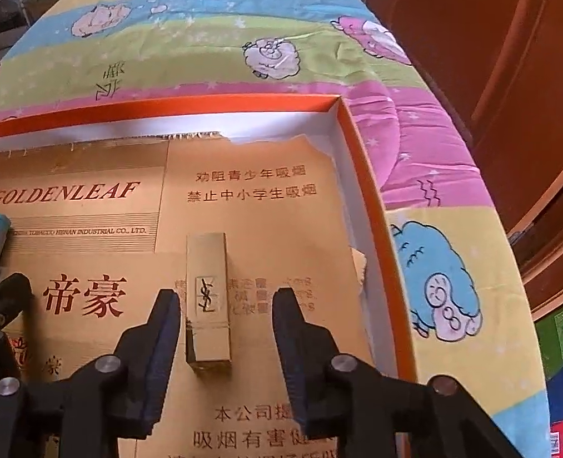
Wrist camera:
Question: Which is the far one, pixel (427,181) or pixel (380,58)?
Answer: pixel (380,58)

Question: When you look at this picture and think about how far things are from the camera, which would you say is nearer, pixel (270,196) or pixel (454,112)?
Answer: pixel (270,196)

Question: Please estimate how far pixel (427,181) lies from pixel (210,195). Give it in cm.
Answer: 14.2 cm

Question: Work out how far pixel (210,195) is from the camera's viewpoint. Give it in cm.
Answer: 18.9 cm

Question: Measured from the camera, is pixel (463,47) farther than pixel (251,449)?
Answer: yes

